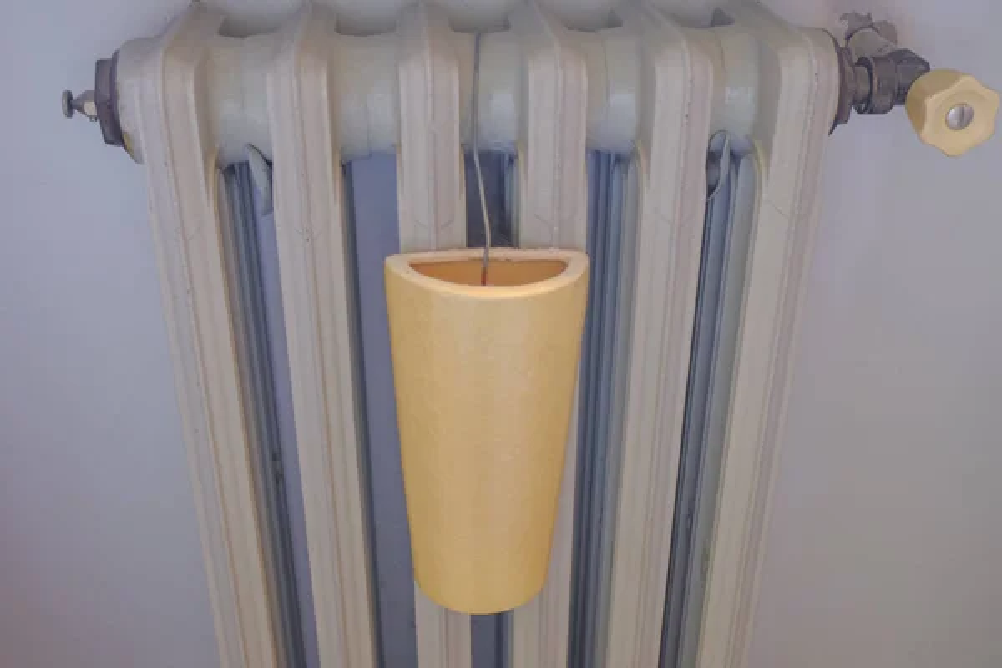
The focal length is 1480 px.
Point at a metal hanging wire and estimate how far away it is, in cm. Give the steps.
Location: (476, 156)
Edge pixels: (473, 39), (486, 283)
Size in pixels = √((486 - 473)² + (283 - 39)²) = 244 px
Actual size ≈ 11.6 cm
Depth = focal length × actual size / size in pixels = 1480 × 11.6 / 244 = 70.4 cm
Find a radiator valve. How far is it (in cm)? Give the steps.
Location: (912, 89)
Edge pixels: (835, 47), (991, 134)
Size in pixels = √((991 - 835)² + (134 - 47)²) = 179 px
Actual size ≈ 8.7 cm
Depth = focal length × actual size / size in pixels = 1480 × 8.7 / 179 = 71.9 cm
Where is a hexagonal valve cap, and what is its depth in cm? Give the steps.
Location: (952, 111)
Edge pixels: (909, 92), (994, 129)
Size in pixels = √((994 - 909)² + (129 - 92)²) = 93 px
Actual size ≈ 4.4 cm
Depth = focal length × actual size / size in pixels = 1480 × 4.4 / 93 = 70.0 cm
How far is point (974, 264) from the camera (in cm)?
88.5
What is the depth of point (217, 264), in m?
0.710
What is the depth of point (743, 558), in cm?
82.0
